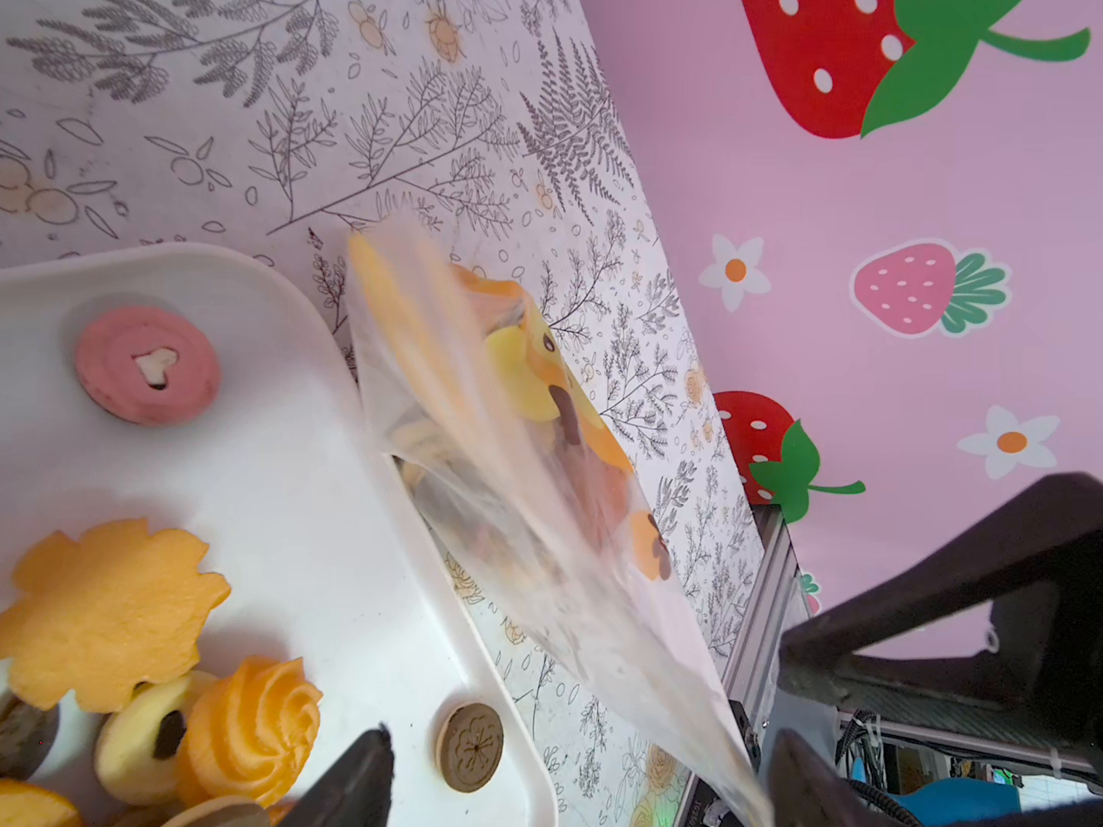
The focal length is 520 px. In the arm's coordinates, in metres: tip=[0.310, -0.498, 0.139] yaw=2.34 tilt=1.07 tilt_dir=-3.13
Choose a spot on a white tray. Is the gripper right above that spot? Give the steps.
White tray: pixel (0, 461)
Spot straight below the gripper: (318, 682)
Gap right in the picture ≈ -0.075 m
Gap up in the picture ≈ 0.055 m
Picture right, in the arm's axes = (cos(yaw), sin(yaw)) = (cos(2.34), sin(2.34)) = (-0.696, 0.718)
Picture up, in the arm's axes = (-sin(yaw), cos(yaw)) = (-0.718, -0.696)
Move = gap right * picture right + gap up * picture up = -0.075 * (-0.696, 0.718) + 0.055 * (-0.718, -0.696) = (0.013, -0.092) m
New position = tip + move = (0.310, -0.498) + (0.013, -0.092) = (0.323, -0.590) m
Length of the move = sqrt(0.013^2 + (-0.092)^2) = 0.093 m
Lined up (within 0.02 m)? 0.093 >= 0.02, so no
